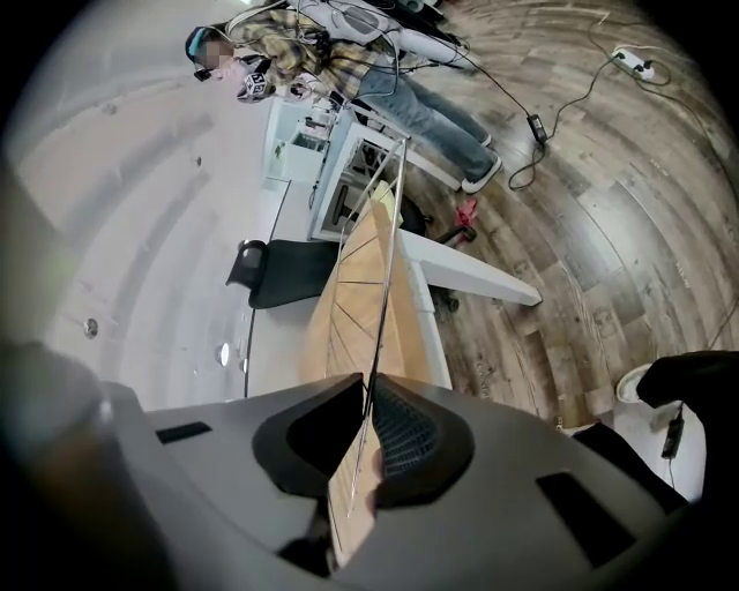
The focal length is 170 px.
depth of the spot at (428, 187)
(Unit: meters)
It's about 1.126 m away.
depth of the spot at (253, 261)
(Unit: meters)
It's about 0.805 m away.
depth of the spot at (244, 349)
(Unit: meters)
It's about 5.001 m away.
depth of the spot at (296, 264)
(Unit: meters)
It's about 0.886 m away.
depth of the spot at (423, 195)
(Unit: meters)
It's about 1.175 m away.
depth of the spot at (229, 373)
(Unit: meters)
It's about 4.394 m away.
